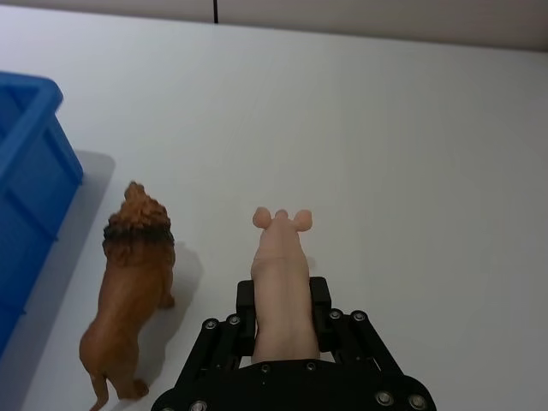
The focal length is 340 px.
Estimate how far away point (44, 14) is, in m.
0.371
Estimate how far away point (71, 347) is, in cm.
18.3
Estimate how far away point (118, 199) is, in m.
0.241
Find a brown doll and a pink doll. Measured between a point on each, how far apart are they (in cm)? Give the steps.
Brown doll: at (137, 283), depth: about 15.3 cm
Pink doll: at (280, 258), depth: about 16.4 cm
Gap across the image: about 6.6 cm
Depth gap = 16.4 - 15.3 = 1.1 cm
Distance = sqrt(gap across the image^2 + depth gap^2) = sqrt(6.6^2 + 1.1^2) = 6.7 cm
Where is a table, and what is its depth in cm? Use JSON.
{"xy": [411, 171], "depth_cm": 27.8}
